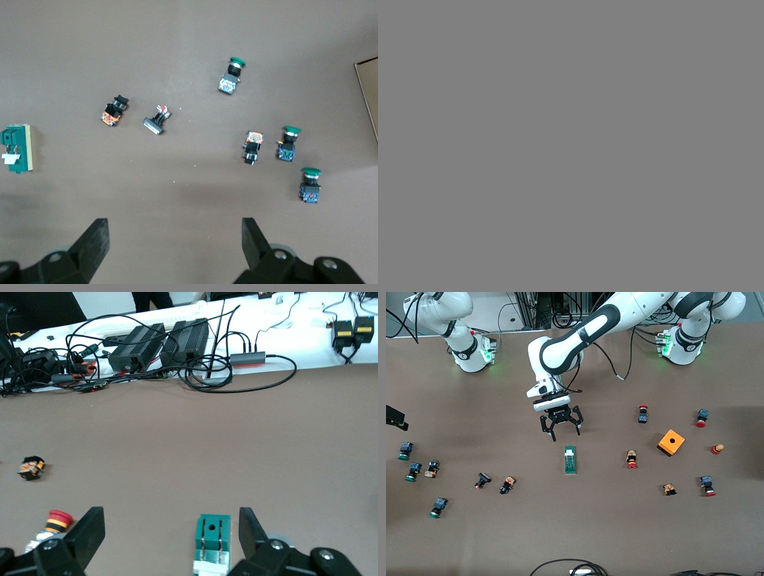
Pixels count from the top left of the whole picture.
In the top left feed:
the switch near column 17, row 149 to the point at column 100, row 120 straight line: 22.3 centimetres
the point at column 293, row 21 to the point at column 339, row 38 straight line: 10.9 centimetres
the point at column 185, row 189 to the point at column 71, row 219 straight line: 32.7 centimetres
